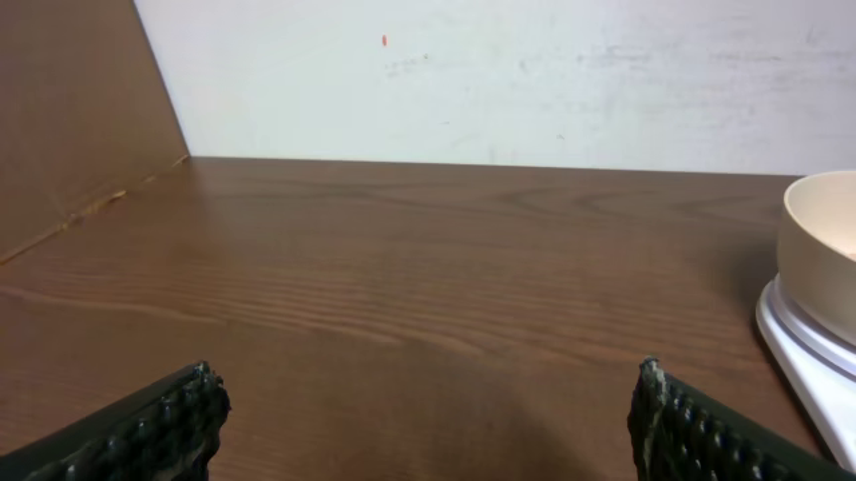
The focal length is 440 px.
left or right of the jaws: the bowl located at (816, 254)
Answer:
Right.
Ignoring left-right and up-down, how far ahead of the fingers along the gripper's axis is the bowl?
Answer:
5.9 inches.
How far across, left or right, is the scale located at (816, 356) from the jaws?
Answer:
Right: 9.5 inches.
How far does the TCP still need to travel forward to reach the level of the scale?
Answer:
5.5 inches.
